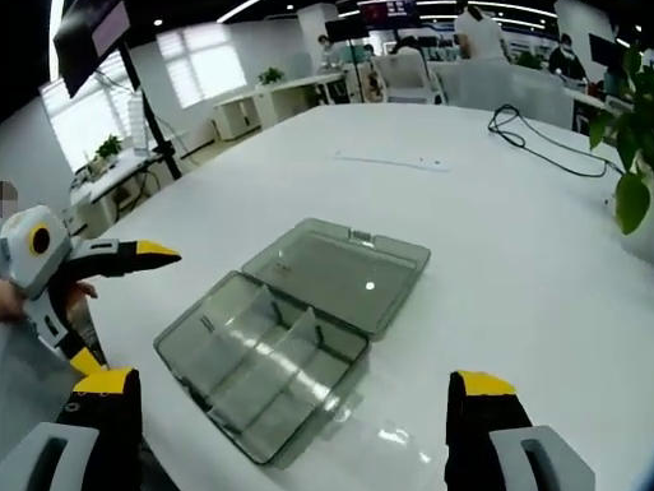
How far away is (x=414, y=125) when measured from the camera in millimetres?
687

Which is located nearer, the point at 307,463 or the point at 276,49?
the point at 307,463

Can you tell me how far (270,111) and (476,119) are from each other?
133.73 inches

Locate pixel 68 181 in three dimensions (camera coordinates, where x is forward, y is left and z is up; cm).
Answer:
(264.8, 396.0, 106.6)

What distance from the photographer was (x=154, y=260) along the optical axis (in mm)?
230

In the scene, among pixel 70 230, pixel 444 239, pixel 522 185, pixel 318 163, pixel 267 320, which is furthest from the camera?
pixel 70 230

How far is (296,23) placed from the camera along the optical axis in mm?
4640

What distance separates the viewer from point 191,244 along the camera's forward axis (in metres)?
0.41

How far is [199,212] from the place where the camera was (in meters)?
0.51

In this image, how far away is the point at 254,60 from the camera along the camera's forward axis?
4433 mm

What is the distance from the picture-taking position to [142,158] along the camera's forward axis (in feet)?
2.35

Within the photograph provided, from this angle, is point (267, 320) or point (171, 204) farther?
point (171, 204)

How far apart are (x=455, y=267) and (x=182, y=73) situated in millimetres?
5291

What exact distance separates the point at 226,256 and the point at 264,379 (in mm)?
226

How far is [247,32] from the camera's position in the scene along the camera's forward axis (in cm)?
410.3

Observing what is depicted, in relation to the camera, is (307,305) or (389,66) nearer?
(307,305)

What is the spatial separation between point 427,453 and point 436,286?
0.533ft

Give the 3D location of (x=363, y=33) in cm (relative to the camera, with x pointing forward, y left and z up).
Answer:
(260.8, -55.5, 265.3)

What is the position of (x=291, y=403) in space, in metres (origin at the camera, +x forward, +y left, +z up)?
(0.189, 0.026, -0.127)

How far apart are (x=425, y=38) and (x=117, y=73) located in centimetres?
552.1

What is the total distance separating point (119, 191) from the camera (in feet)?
8.52

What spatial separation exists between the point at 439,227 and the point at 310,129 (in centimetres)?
65.6

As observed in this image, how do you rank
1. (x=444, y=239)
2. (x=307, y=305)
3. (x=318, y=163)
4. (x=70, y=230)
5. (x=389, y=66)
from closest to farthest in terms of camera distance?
(x=307, y=305)
(x=444, y=239)
(x=318, y=163)
(x=389, y=66)
(x=70, y=230)
